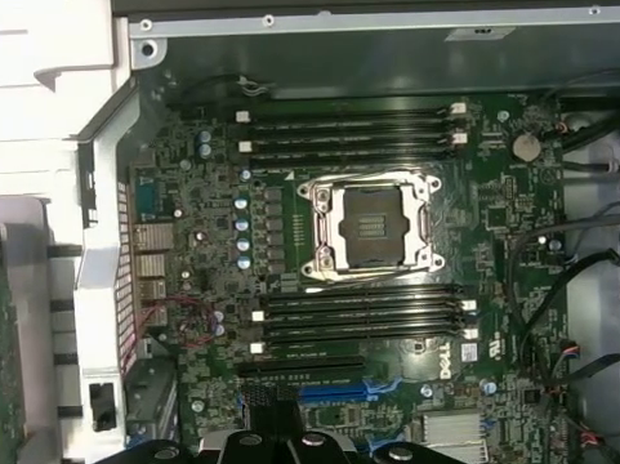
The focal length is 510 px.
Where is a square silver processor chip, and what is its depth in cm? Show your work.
Location: (371, 218)
Endpoints: (315, 228), (428, 223)
Apparent span = √((428 - 315)² + (228 - 223)²) = 113 px
Real span ≈ 8.1 cm
Distance from the camera = focal length × real span / apparent span = 510 × 8.1 / 113 = 36.6 cm
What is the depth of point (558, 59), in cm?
28.4
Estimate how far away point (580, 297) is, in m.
0.379
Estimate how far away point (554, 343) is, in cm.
36.7
